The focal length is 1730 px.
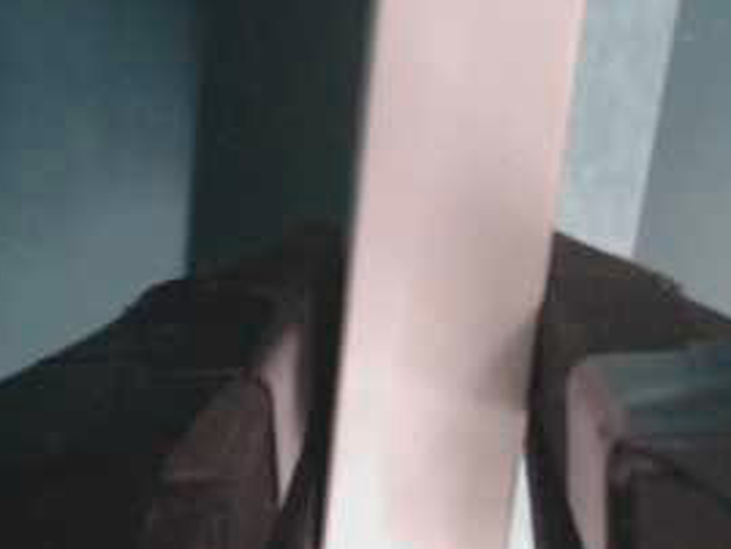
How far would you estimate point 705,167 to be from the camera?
0.180 m

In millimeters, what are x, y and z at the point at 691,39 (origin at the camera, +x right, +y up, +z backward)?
(33, 24, -175)

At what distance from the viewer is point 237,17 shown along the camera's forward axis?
0.174 metres

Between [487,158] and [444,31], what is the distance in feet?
0.034

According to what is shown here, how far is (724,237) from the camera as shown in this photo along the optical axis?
0.183 meters

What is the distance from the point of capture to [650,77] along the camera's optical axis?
0.581 ft

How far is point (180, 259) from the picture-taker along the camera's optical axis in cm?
18.4

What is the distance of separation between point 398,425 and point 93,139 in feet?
0.196

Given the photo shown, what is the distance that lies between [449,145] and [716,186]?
0.208 feet

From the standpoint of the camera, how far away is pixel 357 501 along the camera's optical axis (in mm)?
137

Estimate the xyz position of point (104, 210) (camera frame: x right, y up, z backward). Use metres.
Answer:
(-0.027, 0.007, -0.182)

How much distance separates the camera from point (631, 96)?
17.8 cm

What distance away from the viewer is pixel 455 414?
0.441 feet

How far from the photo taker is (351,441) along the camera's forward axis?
0.135 meters

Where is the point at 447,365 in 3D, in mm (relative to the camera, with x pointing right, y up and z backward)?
(6, -7, -133)

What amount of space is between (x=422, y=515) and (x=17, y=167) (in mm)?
66
